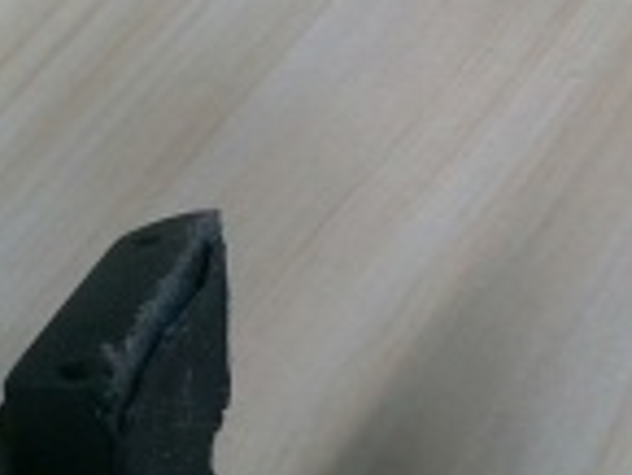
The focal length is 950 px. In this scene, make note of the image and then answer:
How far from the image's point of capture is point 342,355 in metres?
0.15

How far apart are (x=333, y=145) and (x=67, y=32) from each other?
52 millimetres

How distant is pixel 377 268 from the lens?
0.517 ft

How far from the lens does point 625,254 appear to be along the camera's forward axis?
16.2cm

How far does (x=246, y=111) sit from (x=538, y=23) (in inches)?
2.38

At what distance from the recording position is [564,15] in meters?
0.18

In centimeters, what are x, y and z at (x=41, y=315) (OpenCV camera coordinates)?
(-4.2, 1.2, 15.0)

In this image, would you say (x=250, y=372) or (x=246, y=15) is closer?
(x=250, y=372)

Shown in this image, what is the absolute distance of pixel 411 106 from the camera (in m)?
0.17

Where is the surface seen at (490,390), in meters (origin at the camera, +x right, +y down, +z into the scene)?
(0.028, 0.024, 0.150)

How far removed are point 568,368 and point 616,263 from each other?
22mm

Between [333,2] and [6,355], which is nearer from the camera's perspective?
[6,355]

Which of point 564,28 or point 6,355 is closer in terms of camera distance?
point 6,355

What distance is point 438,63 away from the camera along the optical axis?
0.18 meters

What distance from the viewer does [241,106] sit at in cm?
16.9

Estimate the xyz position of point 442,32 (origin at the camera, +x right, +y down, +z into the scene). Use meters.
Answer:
(0.024, -0.039, 0.179)

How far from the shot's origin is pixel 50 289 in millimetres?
152

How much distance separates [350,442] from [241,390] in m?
0.02

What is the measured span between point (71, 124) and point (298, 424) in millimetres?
64

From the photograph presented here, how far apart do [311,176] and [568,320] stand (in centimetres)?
5.0

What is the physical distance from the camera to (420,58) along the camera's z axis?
17.6 centimetres
